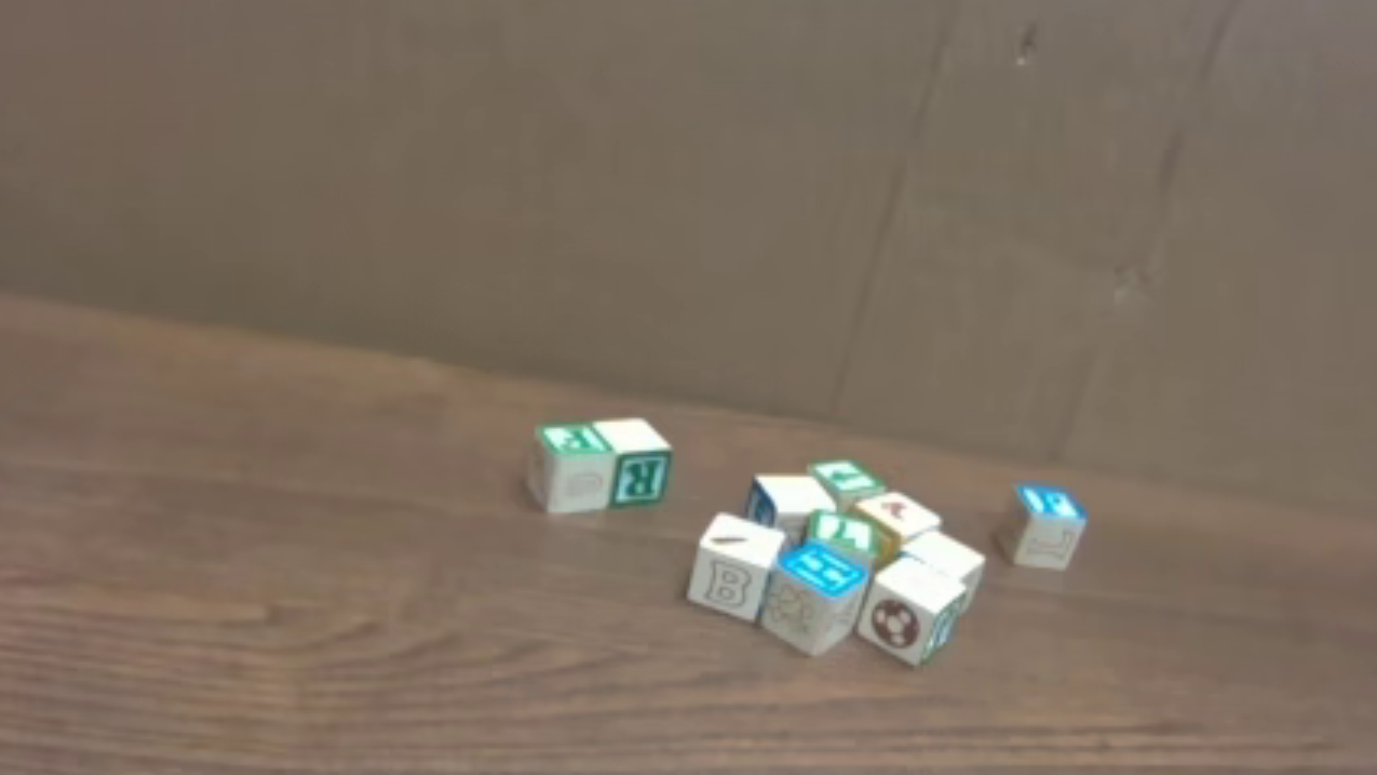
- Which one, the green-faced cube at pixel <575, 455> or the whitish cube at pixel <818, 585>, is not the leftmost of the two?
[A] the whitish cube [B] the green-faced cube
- [A] the whitish cube
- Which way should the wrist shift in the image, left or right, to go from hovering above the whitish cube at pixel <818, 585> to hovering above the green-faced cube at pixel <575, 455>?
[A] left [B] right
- [A] left
